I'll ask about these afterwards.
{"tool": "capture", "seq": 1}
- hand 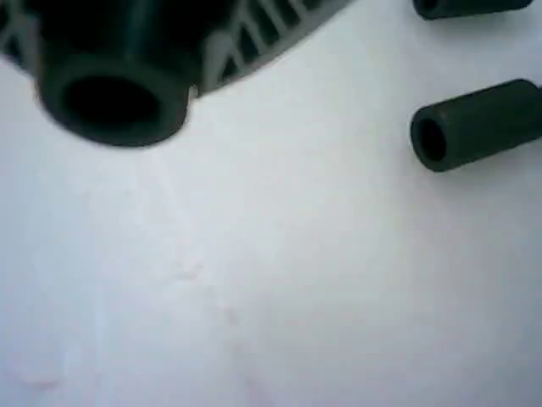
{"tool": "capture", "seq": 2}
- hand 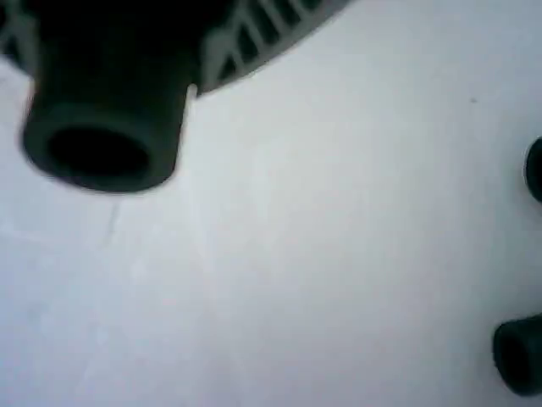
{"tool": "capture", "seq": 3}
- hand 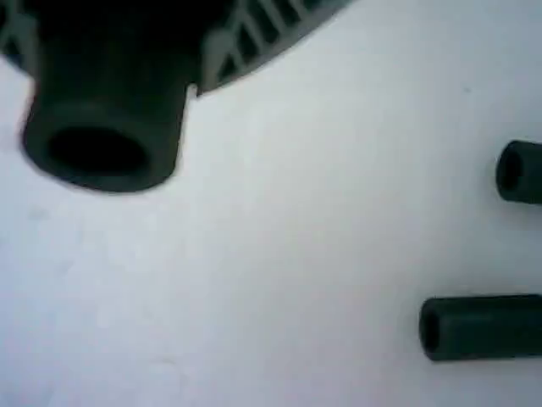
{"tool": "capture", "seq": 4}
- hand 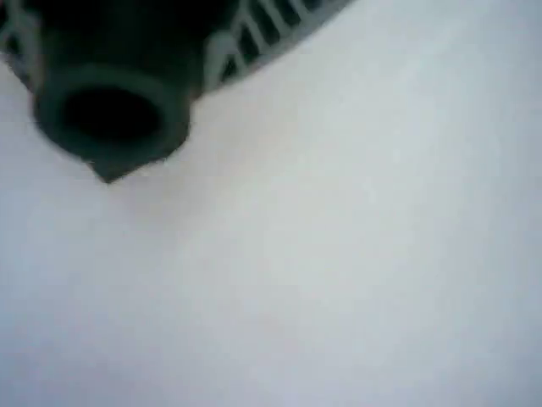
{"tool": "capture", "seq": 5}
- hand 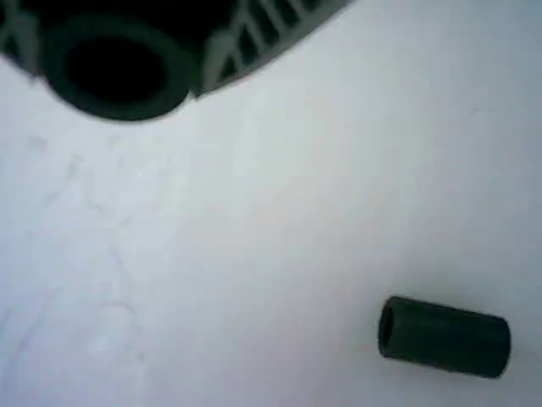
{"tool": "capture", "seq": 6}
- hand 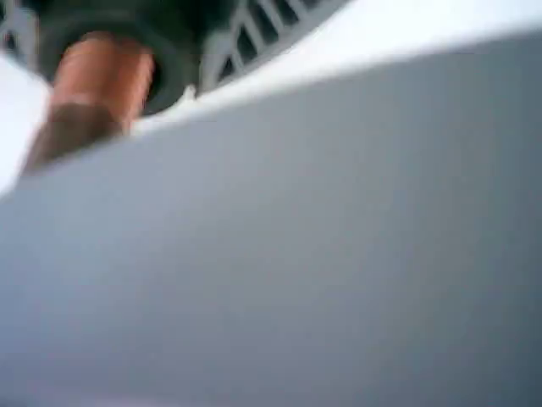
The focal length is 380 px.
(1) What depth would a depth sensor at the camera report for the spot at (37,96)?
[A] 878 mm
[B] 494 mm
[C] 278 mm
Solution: C
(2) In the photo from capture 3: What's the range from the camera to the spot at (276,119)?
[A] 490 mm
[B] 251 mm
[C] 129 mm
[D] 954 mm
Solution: B
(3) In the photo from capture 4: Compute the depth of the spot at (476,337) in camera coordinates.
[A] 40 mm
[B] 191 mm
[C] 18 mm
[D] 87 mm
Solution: B
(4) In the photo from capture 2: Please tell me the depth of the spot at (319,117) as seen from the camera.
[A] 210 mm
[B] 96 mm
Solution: A
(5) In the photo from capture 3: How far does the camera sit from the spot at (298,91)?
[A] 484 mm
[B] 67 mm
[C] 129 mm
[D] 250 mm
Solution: D
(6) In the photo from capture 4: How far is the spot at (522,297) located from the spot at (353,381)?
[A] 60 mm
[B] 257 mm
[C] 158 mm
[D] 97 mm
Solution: D
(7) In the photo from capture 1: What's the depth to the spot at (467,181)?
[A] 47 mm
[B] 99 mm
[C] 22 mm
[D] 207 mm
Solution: D
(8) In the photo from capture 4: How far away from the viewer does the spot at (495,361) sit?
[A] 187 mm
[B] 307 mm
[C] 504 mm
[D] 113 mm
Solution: A
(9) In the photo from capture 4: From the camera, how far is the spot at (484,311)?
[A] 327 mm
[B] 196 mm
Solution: B
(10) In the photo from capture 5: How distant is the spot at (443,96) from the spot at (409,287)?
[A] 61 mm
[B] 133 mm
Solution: B
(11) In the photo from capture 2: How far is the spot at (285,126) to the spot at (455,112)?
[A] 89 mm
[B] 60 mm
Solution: A
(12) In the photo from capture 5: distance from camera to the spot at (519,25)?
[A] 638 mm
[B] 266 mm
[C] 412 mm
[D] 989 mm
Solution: B
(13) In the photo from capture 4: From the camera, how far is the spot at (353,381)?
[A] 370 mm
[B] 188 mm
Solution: B
